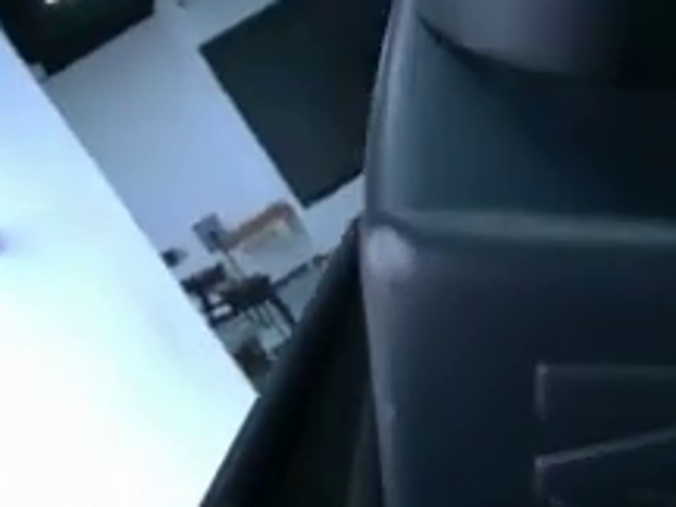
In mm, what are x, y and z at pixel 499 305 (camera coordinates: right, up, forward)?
(10, -3, 61)

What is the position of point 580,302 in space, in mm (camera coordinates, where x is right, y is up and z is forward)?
(15, -3, 60)

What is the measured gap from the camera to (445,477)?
0.07m

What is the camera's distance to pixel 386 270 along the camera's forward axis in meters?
0.06

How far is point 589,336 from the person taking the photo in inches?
2.40

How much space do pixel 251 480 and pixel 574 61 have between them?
4.3cm

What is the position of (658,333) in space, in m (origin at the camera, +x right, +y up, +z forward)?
(0.020, -0.005, 0.060)

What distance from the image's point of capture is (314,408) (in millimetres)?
91

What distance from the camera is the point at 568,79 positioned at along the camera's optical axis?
0.07 meters

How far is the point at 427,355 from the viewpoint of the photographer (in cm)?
6.4

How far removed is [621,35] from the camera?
0.07m

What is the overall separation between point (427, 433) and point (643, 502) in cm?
1.6

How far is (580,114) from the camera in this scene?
2.59 inches

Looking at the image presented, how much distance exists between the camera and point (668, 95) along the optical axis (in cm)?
6.7
